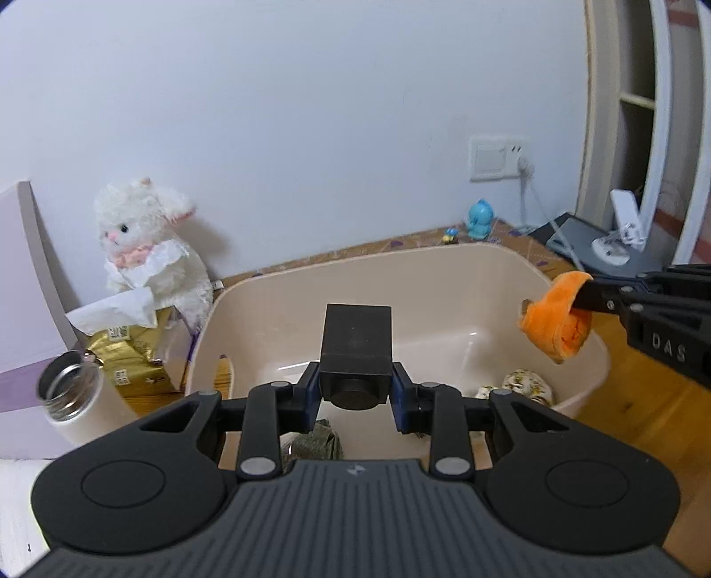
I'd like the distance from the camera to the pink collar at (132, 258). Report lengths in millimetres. Approx. 345 millimetres
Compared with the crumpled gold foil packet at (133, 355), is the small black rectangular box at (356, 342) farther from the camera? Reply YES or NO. NO
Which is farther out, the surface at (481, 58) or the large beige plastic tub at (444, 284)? The surface at (481, 58)
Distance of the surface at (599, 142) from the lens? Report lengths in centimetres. Approx. 62 centimetres
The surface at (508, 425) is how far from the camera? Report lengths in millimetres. Approx. 73 millimetres
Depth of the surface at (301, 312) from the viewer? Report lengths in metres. Approx. 0.32 metres
